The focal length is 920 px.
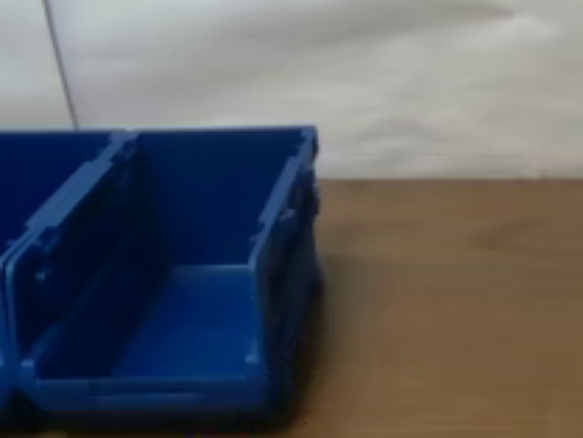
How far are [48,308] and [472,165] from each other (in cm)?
29.9

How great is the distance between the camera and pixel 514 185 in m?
0.602

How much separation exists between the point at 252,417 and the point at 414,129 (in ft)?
0.878

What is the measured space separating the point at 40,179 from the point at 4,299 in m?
0.151

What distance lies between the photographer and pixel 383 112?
0.595 m

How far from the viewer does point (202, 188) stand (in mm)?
505

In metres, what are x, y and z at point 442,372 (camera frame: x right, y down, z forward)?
(0.070, 0.071, 0.418)

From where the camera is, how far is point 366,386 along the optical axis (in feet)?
1.366

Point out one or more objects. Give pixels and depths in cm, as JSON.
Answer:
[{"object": "tray", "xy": [165, 383], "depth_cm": 38.1}]

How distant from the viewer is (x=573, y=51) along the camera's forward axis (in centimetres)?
55.1

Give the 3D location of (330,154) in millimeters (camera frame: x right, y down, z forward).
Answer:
(28, -42, 616)

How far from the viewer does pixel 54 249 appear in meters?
0.407

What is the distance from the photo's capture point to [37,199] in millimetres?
530

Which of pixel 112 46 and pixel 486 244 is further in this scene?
pixel 112 46

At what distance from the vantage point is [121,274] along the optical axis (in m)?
0.472

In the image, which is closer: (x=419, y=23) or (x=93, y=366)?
(x=93, y=366)

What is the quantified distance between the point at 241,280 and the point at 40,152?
0.395 ft

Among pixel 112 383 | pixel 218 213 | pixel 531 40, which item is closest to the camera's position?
pixel 112 383
